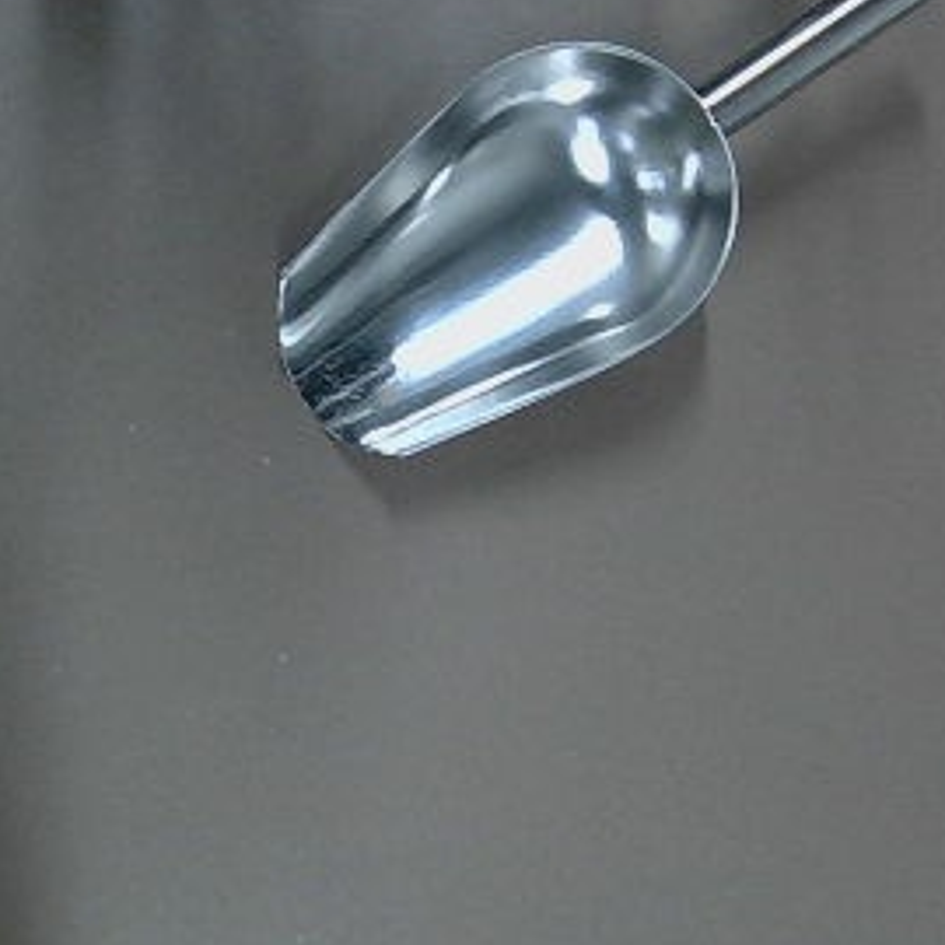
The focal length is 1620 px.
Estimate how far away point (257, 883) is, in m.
0.496
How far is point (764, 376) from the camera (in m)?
0.520
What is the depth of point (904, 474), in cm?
51.8
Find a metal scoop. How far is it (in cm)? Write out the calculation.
Location: (554, 218)
Opposite edges: (523, 55), (724, 260)
Size in pixels = sqrt((724 - 523)^2 + (260 - 55)^2) = 287 px
Physical size: about 8.7 cm
Depth = focal length * physical size / size in pixels = 1620 * 8.7 / 287 = 49.1 cm
